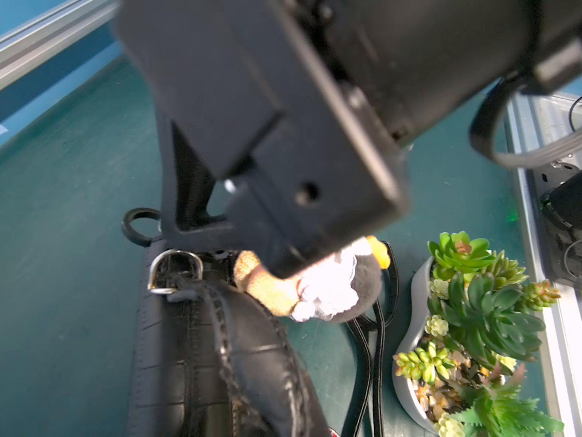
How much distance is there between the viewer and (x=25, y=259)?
25.1 centimetres

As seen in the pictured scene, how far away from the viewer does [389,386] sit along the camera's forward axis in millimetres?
210

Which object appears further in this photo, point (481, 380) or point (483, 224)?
point (483, 224)

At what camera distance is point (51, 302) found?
0.231 metres

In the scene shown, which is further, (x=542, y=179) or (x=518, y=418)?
(x=542, y=179)

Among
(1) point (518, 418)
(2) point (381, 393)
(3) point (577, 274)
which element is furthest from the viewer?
(3) point (577, 274)

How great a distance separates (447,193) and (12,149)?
583 mm

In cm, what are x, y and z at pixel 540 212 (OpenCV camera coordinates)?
(32.1, -0.7, 31.5)

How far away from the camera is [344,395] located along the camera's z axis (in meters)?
0.207

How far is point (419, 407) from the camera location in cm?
17.7

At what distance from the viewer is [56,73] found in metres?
0.369

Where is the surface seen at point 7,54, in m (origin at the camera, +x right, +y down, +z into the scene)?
(-0.338, -0.183, 0.298)

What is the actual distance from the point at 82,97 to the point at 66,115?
0.042 meters

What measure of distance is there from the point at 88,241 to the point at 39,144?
0.178 metres

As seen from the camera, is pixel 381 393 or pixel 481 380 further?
pixel 381 393

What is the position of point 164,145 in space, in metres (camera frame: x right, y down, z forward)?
(-0.042, -0.023, 0.082)

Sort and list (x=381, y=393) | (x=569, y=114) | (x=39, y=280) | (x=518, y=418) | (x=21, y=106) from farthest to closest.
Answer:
(x=569, y=114)
(x=21, y=106)
(x=39, y=280)
(x=381, y=393)
(x=518, y=418)

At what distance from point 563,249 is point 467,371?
225 millimetres

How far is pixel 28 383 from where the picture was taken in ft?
0.649

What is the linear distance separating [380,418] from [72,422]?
0.816ft

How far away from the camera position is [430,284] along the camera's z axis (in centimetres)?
22.7

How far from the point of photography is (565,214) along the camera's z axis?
0.981 feet

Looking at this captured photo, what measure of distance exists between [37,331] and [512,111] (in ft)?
2.323
